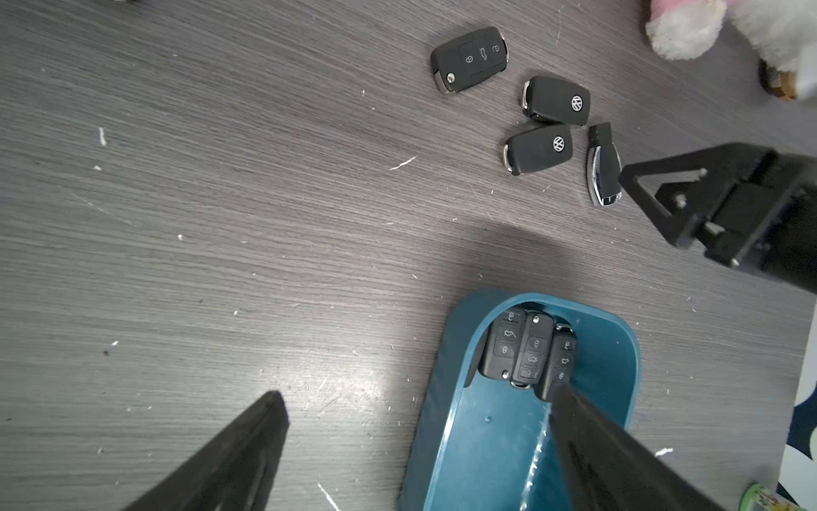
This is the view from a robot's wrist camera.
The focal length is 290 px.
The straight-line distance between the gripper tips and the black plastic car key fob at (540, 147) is 228 mm.
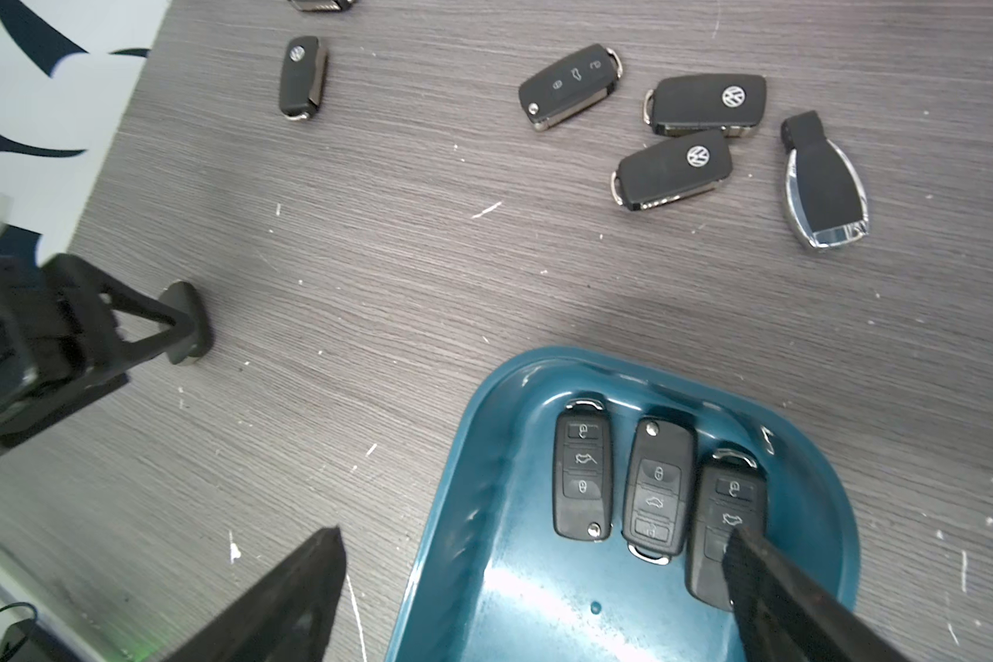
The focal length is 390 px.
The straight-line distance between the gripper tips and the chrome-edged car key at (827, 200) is 220 mm.
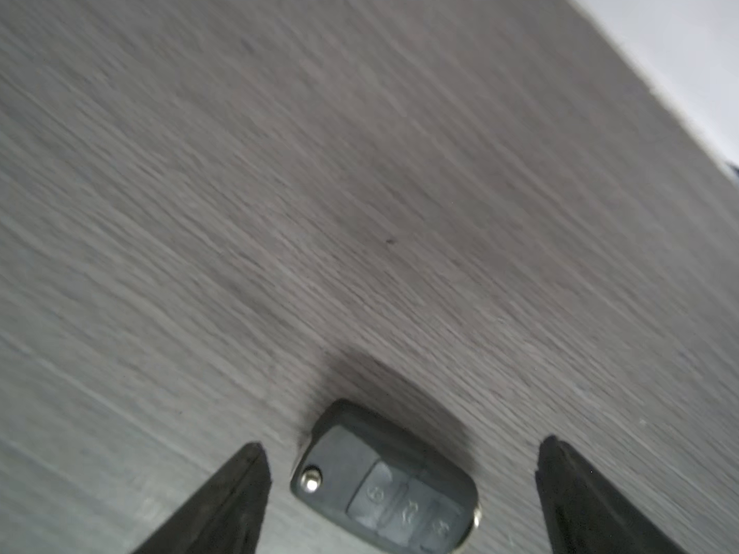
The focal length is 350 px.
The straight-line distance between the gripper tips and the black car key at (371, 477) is 20 mm.
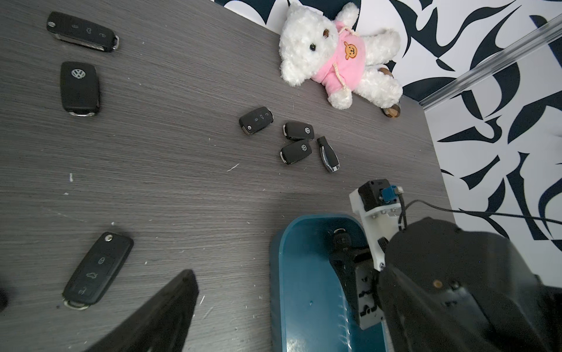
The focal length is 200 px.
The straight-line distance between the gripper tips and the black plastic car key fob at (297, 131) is 324 mm.
